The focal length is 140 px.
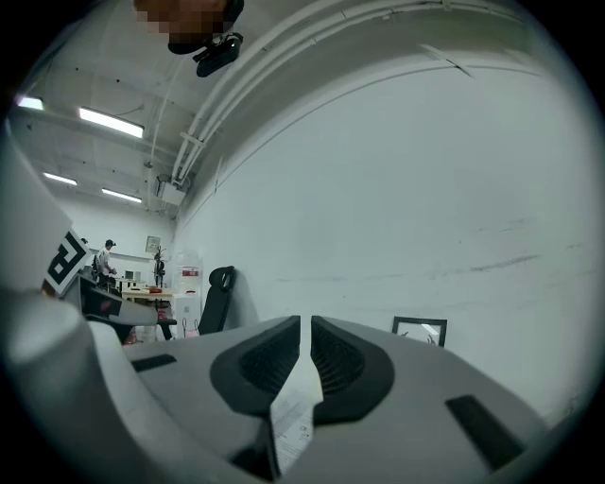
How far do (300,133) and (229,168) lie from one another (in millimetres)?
1088

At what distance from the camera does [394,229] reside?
1.386 feet

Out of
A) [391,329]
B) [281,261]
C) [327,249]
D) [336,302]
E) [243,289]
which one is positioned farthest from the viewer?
[243,289]

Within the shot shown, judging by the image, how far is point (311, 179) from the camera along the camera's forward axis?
0.68 m

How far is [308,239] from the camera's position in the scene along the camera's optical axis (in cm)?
62.0

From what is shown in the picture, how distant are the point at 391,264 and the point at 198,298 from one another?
182.1 centimetres

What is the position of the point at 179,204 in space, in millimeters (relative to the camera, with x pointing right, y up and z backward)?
(-3538, 1132, -3176)

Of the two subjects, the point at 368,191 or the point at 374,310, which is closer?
the point at 374,310

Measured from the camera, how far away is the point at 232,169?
4.561 ft

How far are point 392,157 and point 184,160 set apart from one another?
3592 millimetres

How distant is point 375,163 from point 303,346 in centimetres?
81.3

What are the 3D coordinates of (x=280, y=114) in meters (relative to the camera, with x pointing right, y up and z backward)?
(-0.232, 1.236, -1.069)

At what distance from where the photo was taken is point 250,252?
2.821ft

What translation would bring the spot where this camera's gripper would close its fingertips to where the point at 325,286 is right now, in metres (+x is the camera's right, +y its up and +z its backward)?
(0.088, -0.109, -0.426)

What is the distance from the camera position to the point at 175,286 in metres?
1.24

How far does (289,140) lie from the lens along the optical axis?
861mm

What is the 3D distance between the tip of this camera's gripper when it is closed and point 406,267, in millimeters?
422

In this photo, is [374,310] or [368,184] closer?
[374,310]

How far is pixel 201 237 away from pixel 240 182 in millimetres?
979

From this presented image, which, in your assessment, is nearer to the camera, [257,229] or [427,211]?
[427,211]

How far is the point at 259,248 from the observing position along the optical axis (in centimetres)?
81.6

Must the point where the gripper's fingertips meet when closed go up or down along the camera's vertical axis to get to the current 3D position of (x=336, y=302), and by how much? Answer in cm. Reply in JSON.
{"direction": "down", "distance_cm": 15.7}

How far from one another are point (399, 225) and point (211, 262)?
1.52 meters

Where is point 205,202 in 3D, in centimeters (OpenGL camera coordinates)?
(-145.4, 61.7, -180.5)

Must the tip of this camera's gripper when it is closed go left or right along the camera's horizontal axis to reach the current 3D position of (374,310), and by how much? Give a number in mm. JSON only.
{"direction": "right", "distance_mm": 234}

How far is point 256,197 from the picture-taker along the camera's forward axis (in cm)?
94.2

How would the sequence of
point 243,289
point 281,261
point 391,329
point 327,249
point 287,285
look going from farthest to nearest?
1. point 243,289
2. point 281,261
3. point 287,285
4. point 327,249
5. point 391,329
